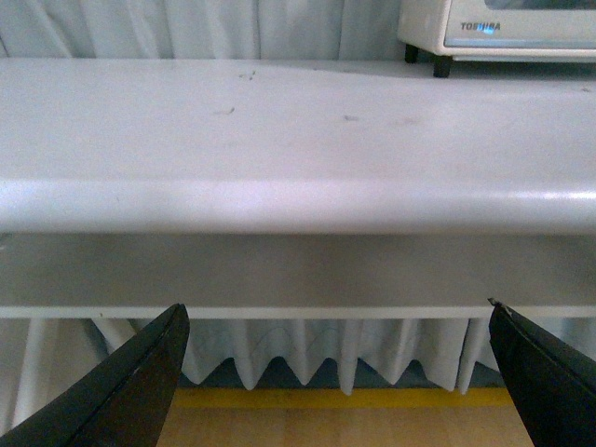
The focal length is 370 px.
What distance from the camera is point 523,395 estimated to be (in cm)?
8.4

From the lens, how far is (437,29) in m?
0.39

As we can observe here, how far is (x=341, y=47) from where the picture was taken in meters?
0.56

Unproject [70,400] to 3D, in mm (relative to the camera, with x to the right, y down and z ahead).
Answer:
(-40, 31, 65)

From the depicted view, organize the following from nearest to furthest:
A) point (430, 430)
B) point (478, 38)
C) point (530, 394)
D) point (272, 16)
point (530, 394) < point (478, 38) < point (272, 16) < point (430, 430)

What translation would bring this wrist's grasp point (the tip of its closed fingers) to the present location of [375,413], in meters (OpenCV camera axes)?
(0.180, 0.424, 0.793)

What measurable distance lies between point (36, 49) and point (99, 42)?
10.1 cm

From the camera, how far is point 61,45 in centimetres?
53.8

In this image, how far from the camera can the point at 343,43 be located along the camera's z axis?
557 millimetres

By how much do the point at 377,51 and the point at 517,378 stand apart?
0.57 m

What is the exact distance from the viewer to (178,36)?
1.759 ft

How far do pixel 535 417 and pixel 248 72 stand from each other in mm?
477

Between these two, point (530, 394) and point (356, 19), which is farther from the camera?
point (356, 19)

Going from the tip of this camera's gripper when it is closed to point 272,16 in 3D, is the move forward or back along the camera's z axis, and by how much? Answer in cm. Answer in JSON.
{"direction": "forward", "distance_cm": 42.2}

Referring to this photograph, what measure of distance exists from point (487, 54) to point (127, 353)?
446mm

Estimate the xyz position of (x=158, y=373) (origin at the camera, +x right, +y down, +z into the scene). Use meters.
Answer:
(-0.031, 0.032, 0.082)

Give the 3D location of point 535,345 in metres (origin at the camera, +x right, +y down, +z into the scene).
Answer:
(0.052, 0.025, 0.081)

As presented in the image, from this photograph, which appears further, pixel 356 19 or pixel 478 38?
pixel 356 19

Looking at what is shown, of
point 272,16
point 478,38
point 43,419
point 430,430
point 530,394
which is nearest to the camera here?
point 43,419

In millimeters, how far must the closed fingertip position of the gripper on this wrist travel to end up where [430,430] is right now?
926

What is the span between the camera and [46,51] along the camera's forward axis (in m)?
0.55

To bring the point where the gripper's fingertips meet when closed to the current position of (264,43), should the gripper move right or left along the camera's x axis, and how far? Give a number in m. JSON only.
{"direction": "left", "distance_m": 0.057}

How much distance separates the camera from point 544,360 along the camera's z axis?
0.256ft

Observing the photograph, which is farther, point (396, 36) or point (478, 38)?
point (396, 36)

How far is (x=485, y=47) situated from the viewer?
0.39 metres

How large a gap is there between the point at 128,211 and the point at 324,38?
469 mm

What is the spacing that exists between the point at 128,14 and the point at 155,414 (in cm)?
60.1
